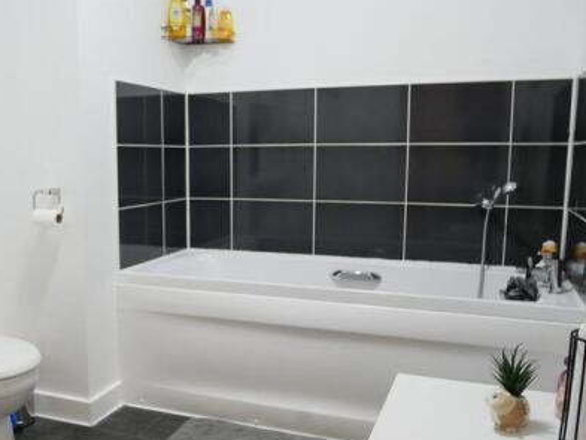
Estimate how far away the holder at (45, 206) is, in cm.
239.2
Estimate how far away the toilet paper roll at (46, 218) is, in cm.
235.9
